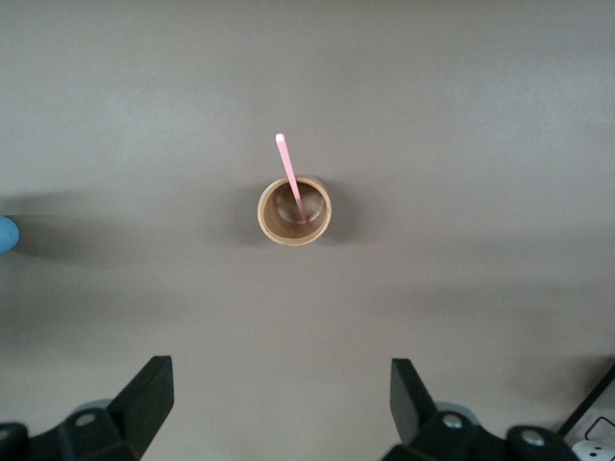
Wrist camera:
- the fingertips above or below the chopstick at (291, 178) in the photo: below
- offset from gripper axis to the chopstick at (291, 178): left 1 cm / up 9 cm
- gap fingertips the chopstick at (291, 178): 26 cm
